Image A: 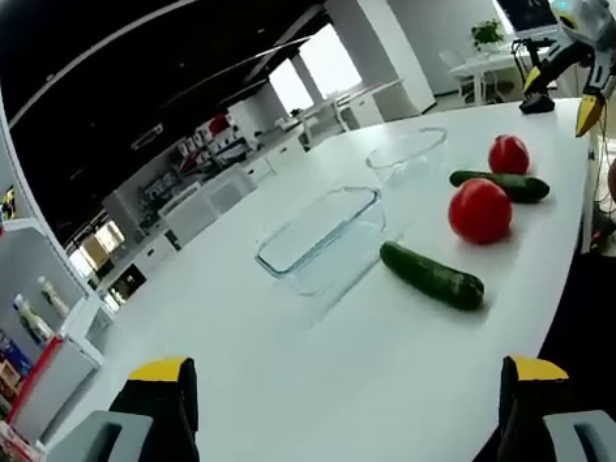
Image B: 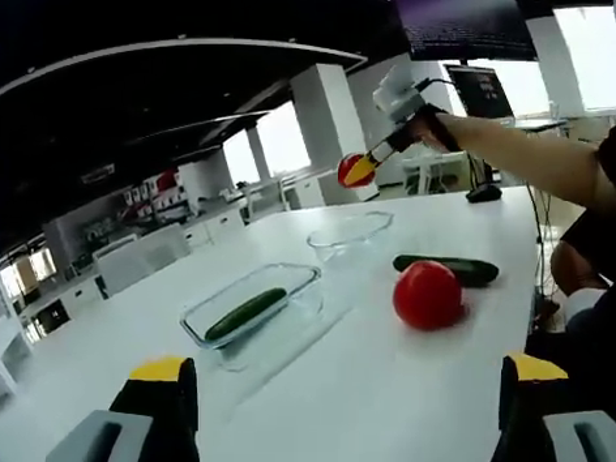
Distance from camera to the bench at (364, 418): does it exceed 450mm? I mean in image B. No
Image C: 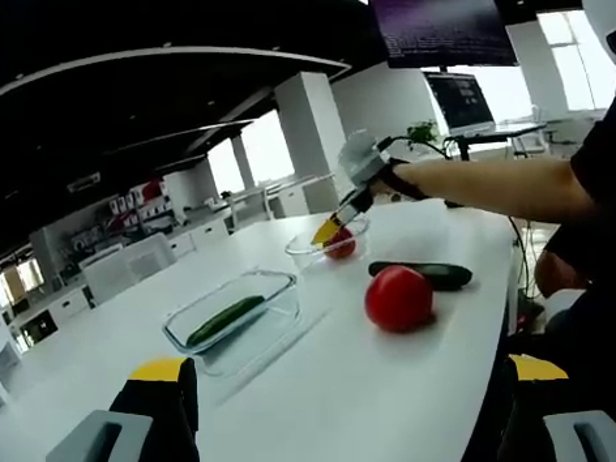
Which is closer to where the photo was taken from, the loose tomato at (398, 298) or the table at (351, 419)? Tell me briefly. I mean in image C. The table, by the look of it.
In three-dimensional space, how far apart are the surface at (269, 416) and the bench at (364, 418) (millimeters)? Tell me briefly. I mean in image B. It comes to 92mm.
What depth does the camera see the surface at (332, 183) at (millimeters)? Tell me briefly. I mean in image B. Roughly 4199mm from the viewpoint.
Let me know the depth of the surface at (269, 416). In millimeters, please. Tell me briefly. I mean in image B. Roughly 219mm.
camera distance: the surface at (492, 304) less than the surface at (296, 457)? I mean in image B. No
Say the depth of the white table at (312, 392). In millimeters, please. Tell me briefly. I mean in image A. 237mm.
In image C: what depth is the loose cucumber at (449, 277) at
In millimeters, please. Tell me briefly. Estimated at 306mm.
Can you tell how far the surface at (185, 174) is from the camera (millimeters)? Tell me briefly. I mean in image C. 5957mm.
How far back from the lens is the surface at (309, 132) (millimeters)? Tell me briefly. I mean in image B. It's about 4371mm away.
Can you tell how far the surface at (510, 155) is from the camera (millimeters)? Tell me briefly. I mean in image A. It's about 297mm away.
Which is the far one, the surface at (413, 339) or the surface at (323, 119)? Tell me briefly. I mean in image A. That's the surface at (323, 119).
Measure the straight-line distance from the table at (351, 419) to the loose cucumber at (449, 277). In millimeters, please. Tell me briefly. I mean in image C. Just about 209mm.
